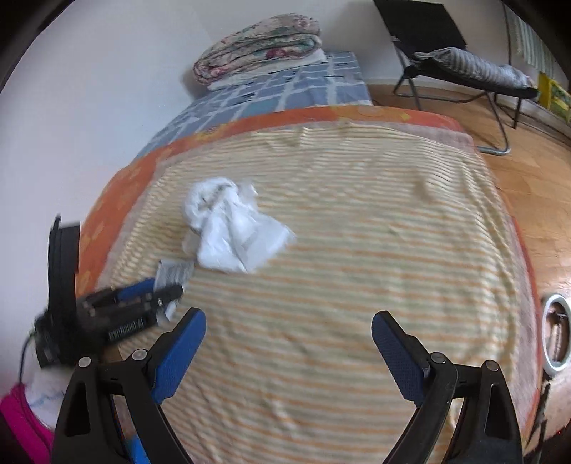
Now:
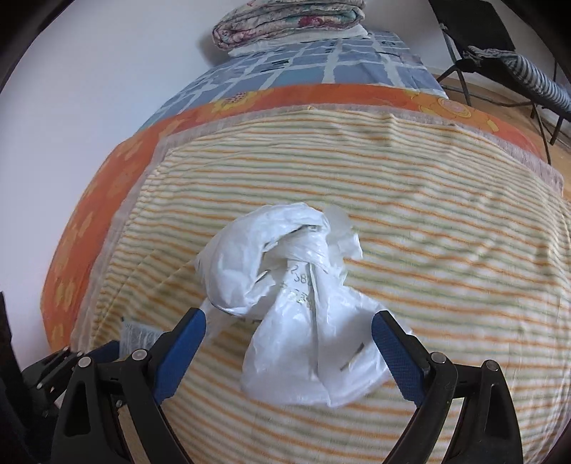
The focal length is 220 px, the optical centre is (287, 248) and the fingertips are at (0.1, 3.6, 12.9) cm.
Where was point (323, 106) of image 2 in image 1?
[266, 129]
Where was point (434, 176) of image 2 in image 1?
[323, 158]
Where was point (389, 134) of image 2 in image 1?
[300, 140]
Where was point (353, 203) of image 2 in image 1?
[268, 181]
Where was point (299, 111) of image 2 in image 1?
[250, 135]
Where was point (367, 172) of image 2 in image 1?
[280, 164]
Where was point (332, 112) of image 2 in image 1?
[268, 133]
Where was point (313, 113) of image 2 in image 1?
[257, 136]
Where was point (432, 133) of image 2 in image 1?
[333, 133]
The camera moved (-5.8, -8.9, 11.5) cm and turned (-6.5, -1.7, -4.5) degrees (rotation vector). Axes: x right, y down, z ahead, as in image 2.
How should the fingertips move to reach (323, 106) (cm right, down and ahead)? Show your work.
Same point in image 1: (266, 129)
Lens distortion: too large to triangulate
Depth by eye ≈ 21.8 cm
Right of the camera ≈ 4.3 cm
Down from the camera ≈ -16.7 cm
From the fingertips = (right, down, depth) − fingertips = (4.3, -16.7, 21.8) − (0.1, 3.6, 12.9) = (4.2, -20.3, 8.9) cm
Between the fingers? no
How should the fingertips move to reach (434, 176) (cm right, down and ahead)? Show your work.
Same point in image 1: (323, 158)
Lens distortion: too large to triangulate
Depth by eye ≈ 15.2 cm
Right of the camera ≈ 12.7 cm
Down from the camera ≈ -6.2 cm
From the fingertips = (right, down, depth) − fingertips = (12.7, -6.2, 15.2) − (0.1, 3.6, 12.9) = (12.6, -9.8, 2.3) cm
Between the fingers? no
